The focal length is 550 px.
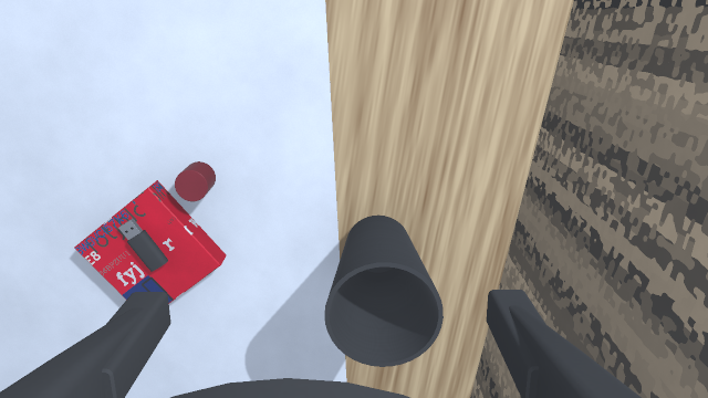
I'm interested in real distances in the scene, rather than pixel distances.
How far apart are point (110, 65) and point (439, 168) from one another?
25.5 centimetres

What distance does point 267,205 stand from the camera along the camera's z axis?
43.3 cm

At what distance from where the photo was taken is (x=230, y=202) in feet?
1.42

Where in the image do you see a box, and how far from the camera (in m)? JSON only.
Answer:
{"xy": [169, 238], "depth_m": 0.420}

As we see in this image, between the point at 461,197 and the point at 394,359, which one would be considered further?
the point at 461,197

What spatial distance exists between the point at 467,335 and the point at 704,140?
33.7 cm

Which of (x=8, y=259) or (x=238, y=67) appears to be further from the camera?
(x=8, y=259)

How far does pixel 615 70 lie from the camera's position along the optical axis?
78.5 centimetres

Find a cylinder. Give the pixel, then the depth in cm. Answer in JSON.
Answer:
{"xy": [195, 181], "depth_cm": 40.1}

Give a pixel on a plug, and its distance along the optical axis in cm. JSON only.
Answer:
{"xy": [143, 245], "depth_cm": 41.3}

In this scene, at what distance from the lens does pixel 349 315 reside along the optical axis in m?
0.38

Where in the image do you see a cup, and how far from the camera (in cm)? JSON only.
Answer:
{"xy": [382, 297], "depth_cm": 41.4}

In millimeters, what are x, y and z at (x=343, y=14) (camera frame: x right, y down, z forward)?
(-7, -130, 388)

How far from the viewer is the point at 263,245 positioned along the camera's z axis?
44.4cm

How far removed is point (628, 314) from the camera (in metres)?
0.66

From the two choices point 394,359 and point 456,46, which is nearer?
point 394,359

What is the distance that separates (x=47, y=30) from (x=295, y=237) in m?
0.23

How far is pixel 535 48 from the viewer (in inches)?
15.51

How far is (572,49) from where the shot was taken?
3.118 ft

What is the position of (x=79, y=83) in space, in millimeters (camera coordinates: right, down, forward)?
(-202, -85, 403)

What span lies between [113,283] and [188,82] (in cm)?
17.0
